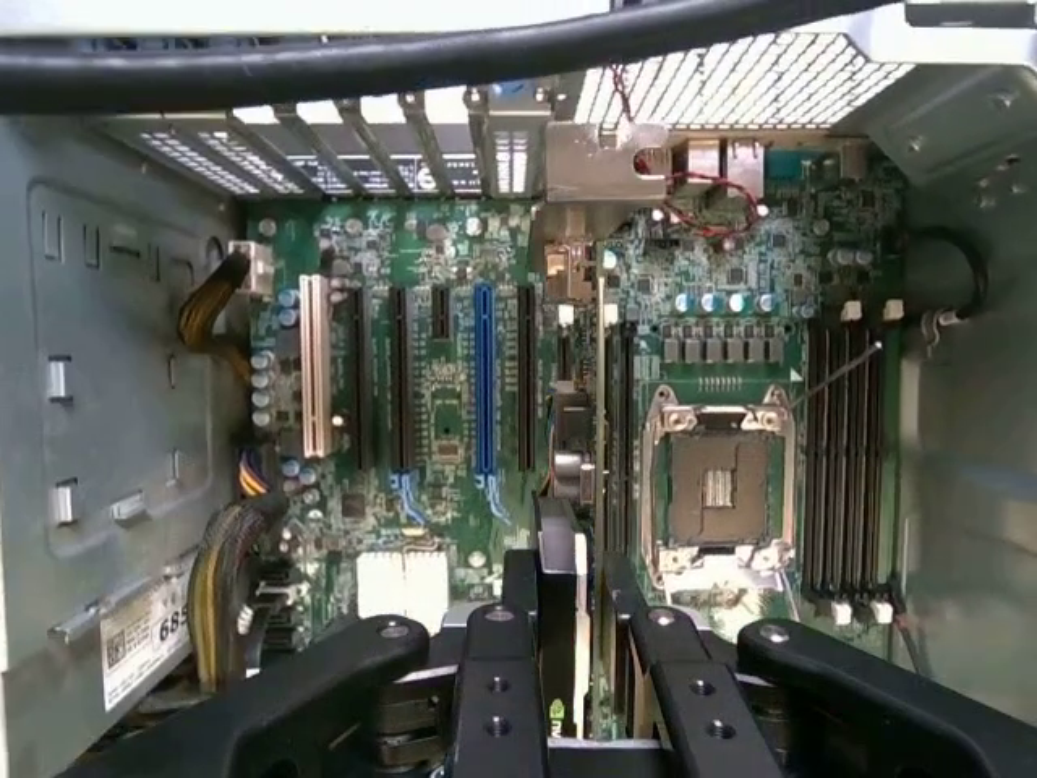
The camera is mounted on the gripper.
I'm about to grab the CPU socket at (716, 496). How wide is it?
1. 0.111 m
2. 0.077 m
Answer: 2. 0.077 m
